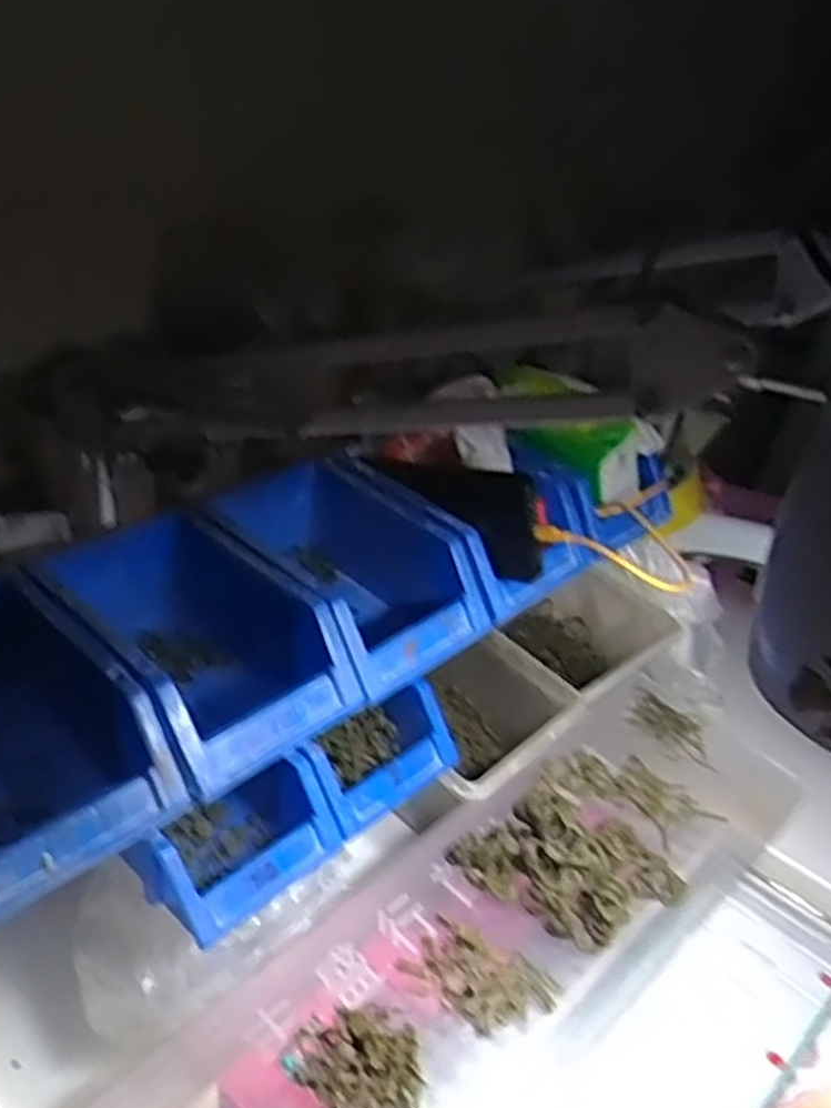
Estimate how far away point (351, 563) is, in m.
0.570
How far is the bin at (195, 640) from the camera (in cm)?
54.2
